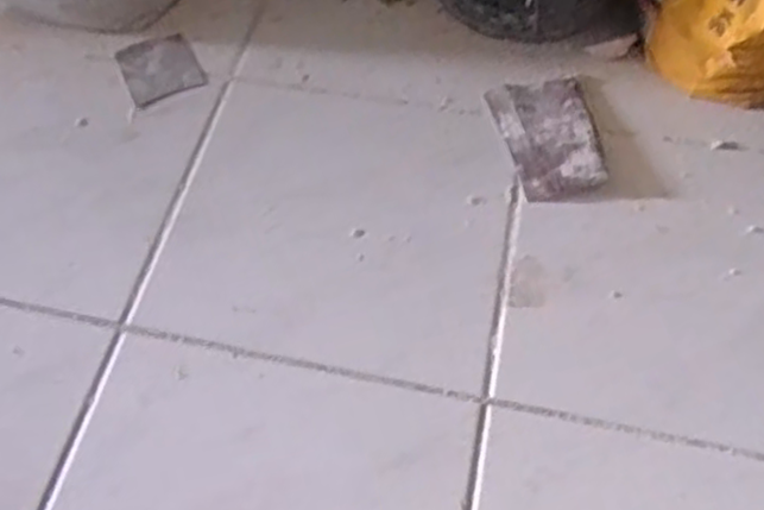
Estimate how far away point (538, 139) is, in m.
0.79
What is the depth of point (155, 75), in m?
0.89
